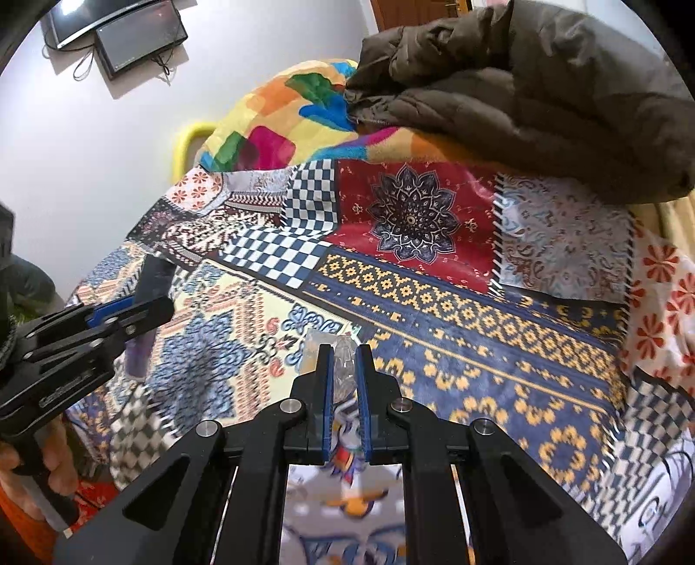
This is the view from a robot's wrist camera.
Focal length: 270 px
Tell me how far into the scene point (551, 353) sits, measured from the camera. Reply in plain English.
Depth: 5.8 inches.

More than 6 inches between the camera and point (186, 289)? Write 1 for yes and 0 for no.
1

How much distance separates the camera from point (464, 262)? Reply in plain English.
Roughly 10.3 inches from the viewpoint.

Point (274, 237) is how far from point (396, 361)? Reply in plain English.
Straight line: 7.9 inches.

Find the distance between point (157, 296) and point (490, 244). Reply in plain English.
About 11.3 inches.

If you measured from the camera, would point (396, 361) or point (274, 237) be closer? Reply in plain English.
Point (396, 361) is closer to the camera.

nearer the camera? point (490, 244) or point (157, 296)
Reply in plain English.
Point (157, 296) is closer.

